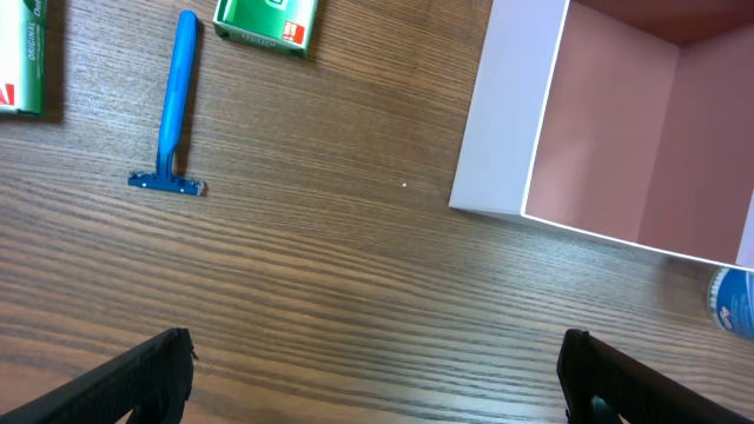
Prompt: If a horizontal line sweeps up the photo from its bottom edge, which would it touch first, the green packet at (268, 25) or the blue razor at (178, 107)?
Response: The blue razor

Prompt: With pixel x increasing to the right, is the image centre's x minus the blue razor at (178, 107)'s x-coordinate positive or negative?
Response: Positive

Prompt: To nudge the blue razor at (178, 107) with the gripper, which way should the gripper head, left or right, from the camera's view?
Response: Left

